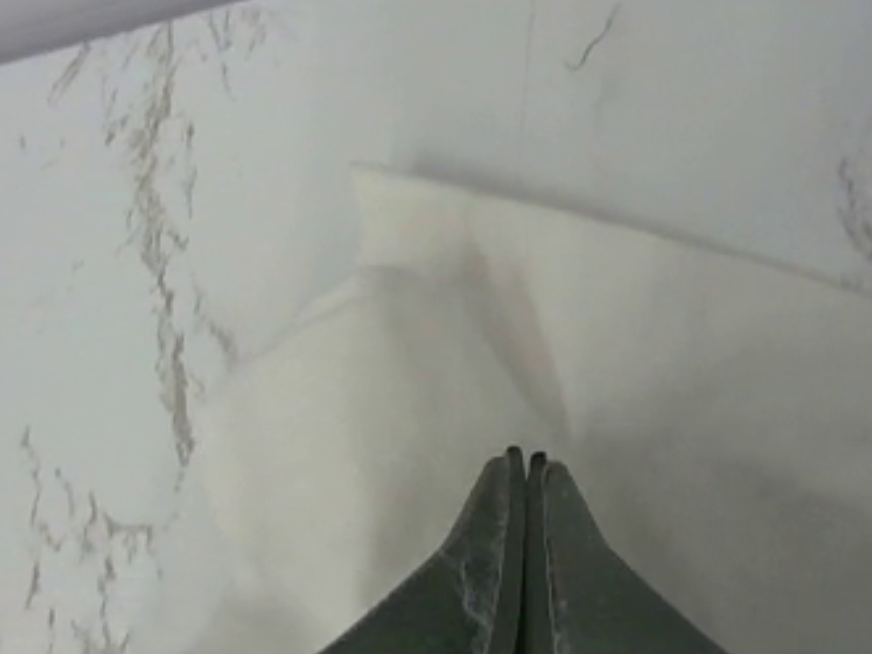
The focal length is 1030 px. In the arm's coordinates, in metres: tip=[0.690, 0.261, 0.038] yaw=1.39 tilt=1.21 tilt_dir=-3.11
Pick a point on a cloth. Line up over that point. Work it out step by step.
Cloth: at (852, 481)
Spot straight below the gripper: (572, 496)
Error right in the image: about 0.043 m
Error up in the image: about -0.002 m
Image right, in the arm's axes = (cos(yaw), sin(yaw)) = (cos(1.39), sin(1.39)) = (0.180, 0.984)
Image up, in the arm's axes = (-sin(yaw), cos(yaw)) = (-0.984, 0.180)
Move = error right * image right + error up * image up = 0.043 * (0.180, 0.984) + (-0.002) * (-0.984, 0.180) = (0.010, 0.042) m
Target = tip + move = (0.690, 0.261) + (0.010, 0.042) = (0.700, 0.303) m
Distance to move = sqrt(0.010^2 + 0.042^2) = 0.043 m
Lined up to begin with (within 0.02 m)? 0.043 >= 0.02, so no
